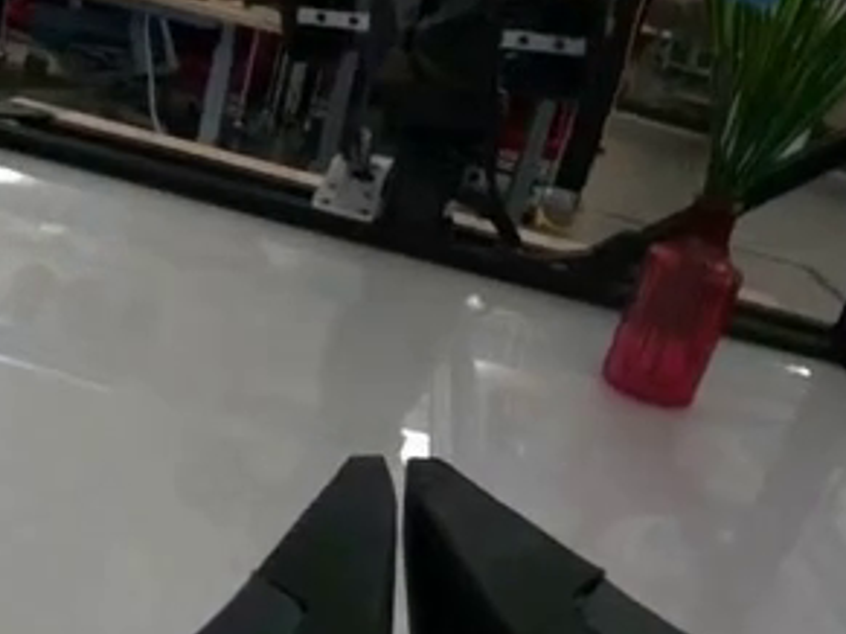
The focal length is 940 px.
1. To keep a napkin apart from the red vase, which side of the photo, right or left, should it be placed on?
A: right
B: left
B
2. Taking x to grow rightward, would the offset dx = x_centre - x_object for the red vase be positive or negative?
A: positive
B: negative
B
